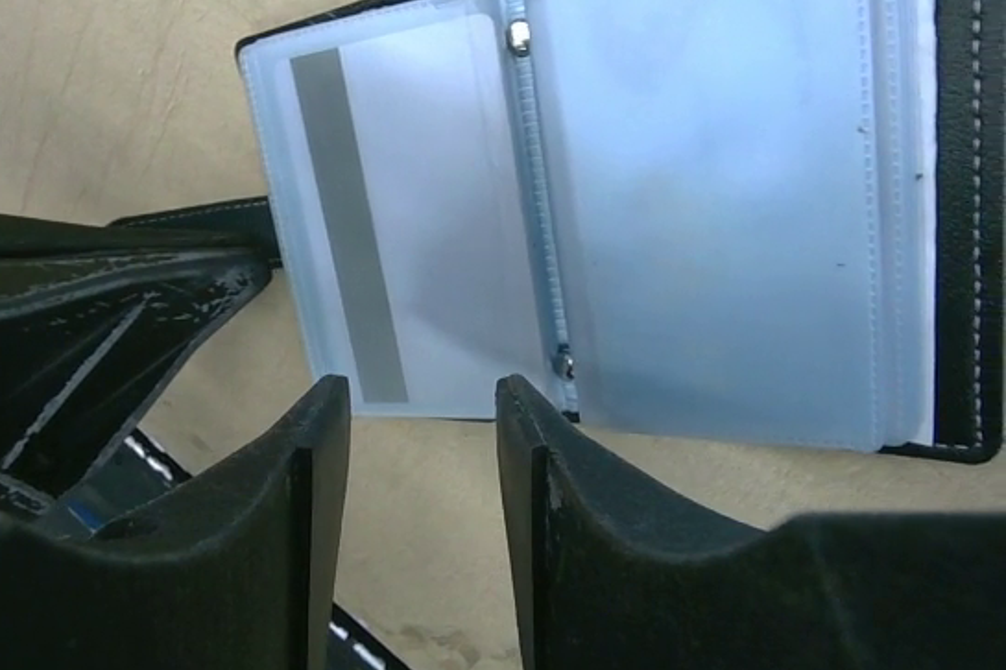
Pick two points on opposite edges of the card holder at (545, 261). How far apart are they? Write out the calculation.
Actual size ≈ 14.4 cm
Edge pixels: (282, 239), (968, 150)
Apparent size = √((968 - 282)² + (239 - 150)²) = 692 px
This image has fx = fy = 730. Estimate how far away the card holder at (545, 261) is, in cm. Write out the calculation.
Distance from the camera = focal length × actual size / apparent size = 730 × 14.4 / 692 = 15.2 cm
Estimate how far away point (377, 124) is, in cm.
16.4
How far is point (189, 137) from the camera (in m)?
0.22
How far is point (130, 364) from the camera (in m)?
0.18
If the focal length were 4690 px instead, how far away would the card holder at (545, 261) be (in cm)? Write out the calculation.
Distance from the camera = focal length × actual size / apparent size = 4690 × 14.4 / 692 = 97.6 cm
